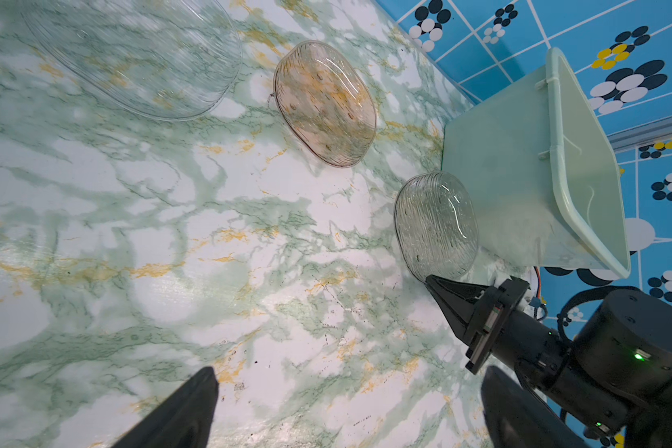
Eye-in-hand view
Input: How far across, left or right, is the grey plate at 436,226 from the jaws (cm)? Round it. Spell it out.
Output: Right: sixteen centimetres.
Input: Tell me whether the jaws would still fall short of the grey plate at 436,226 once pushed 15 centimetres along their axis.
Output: Yes.
